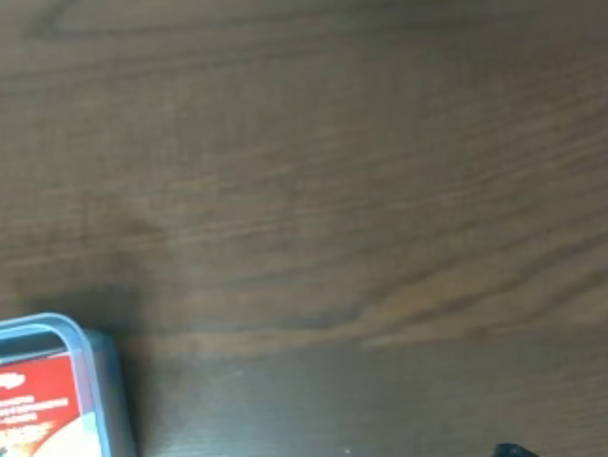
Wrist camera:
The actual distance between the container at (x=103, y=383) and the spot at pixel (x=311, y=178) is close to 180 millimeters.
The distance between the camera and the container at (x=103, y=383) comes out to 330 millimeters.
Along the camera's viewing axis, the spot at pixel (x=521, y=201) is 395 millimeters out.
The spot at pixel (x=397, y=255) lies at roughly 390 millimeters from the camera.
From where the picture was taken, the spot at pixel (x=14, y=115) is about 401 millimeters away.
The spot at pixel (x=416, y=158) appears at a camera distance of 399 millimeters.
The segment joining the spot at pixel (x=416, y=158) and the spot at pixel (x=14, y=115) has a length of 271 millimeters.
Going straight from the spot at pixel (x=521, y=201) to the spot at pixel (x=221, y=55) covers 207 millimeters.
